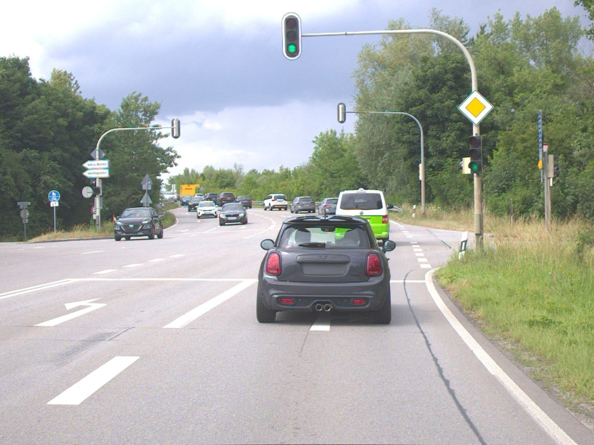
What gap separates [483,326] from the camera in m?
16.3

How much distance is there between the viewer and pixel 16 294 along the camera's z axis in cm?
2154

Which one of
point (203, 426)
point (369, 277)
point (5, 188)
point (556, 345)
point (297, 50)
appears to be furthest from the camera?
point (5, 188)

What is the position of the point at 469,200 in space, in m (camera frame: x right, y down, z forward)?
(9.07, -1.18, 67.03)

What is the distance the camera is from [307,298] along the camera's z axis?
15.5m

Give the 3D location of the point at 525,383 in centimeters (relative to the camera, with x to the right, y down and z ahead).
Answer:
(201, 141, 1115)

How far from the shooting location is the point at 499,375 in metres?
11.6

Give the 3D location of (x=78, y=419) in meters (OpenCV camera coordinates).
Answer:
(-1.55, 1.39, 9.08)

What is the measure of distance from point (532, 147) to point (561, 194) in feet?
64.9

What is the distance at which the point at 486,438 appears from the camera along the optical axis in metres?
8.55

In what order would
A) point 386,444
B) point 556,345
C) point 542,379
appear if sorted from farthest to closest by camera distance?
1. point 556,345
2. point 542,379
3. point 386,444

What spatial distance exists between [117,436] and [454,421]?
96.9 inches

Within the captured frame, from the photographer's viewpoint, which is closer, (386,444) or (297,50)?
(386,444)

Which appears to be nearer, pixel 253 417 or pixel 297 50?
pixel 253 417

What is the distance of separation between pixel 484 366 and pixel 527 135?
6143 cm

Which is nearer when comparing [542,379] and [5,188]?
[542,379]

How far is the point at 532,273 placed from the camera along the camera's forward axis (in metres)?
23.7

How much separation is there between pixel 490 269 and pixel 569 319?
10.2m

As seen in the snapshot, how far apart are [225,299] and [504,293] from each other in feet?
14.7

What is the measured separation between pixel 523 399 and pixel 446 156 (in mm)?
70098

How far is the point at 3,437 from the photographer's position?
27.2 ft

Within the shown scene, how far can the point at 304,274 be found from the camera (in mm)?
15546

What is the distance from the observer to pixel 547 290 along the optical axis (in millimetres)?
20376
